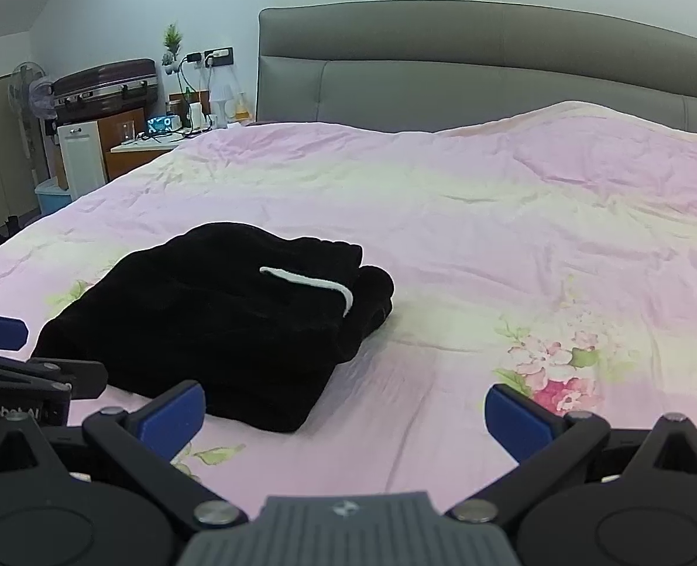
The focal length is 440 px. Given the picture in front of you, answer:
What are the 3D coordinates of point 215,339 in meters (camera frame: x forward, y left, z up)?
(0.361, 0.114, -0.048)

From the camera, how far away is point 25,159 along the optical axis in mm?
2350

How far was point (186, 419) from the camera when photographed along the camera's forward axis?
0.387ft

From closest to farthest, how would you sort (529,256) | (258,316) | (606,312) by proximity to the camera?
(258,316) → (606,312) → (529,256)

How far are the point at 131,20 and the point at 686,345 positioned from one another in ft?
8.501

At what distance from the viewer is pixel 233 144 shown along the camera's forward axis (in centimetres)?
112.9

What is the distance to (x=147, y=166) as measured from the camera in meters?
0.995

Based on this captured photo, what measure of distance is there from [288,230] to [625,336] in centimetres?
52.3

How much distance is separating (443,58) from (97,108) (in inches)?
60.94

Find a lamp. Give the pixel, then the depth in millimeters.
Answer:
(220, 109), 1844 millimeters

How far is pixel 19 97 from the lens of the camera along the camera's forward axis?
2.036m

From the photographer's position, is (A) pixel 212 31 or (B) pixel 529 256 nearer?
(B) pixel 529 256

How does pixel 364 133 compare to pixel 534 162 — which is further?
pixel 364 133

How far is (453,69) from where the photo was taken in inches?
50.65

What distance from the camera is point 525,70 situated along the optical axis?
1.203 metres

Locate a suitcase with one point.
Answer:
[107, 85]

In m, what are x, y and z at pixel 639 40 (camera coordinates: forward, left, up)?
(1.009, -0.936, 0.780)

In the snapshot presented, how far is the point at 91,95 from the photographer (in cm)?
167.2

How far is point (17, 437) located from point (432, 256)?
23.06 inches
